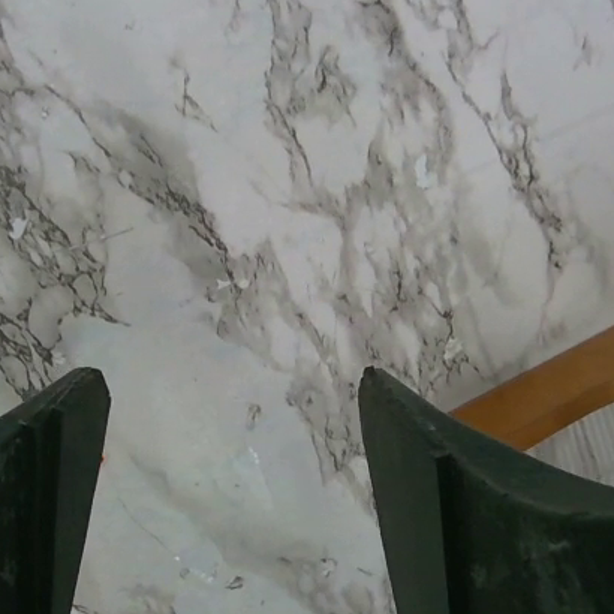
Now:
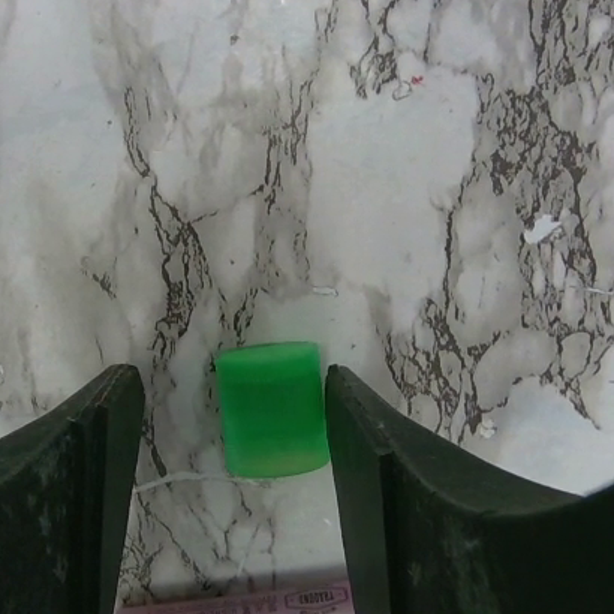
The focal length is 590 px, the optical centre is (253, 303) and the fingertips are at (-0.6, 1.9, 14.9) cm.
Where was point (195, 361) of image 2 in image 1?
out of view
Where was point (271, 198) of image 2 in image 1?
out of view
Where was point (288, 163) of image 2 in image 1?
out of view
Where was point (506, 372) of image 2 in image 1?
[49, 319]
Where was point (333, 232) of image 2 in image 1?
out of view
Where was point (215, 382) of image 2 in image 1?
out of view
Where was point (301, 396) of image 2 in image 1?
out of view
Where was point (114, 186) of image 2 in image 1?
out of view
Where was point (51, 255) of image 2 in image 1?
out of view
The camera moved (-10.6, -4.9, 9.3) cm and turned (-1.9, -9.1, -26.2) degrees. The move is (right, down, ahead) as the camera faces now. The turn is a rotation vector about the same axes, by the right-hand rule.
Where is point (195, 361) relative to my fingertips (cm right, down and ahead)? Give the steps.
Same point in image 1: out of view, so can't triangulate
Depth ≈ 15.5 cm
Right of the camera = (x - centre x) · depth / focal length = (195 - 253) · 15.5 / 590 = -1.5 cm
Down from the camera = (y - centre y) · depth / focal length = (361 - 303) · 15.5 / 590 = 1.5 cm
Offset = (right, down, depth) - fingertips = (-1.5, 1.5, 15.5) - (-0.6, 1.9, 14.9) = (-0.9, -0.4, 0.6) cm
Between the fingers? maybe
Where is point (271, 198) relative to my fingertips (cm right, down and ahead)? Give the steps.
Same point in image 1: out of view, so can't triangulate
Depth ≈ 14.7 cm
Right of the camera = (x - centre x) · depth / focal length = (271 - 253) · 14.7 / 590 = 0.4 cm
Down from the camera = (y - centre y) · depth / focal length = (198 - 303) · 14.7 / 590 = -2.6 cm
Offset = (right, down, depth) - fingertips = (0.4, -2.6, 14.7) - (-0.6, 1.9, 14.9) = (1.0, -4.5, -0.2) cm
Between the fingers? no
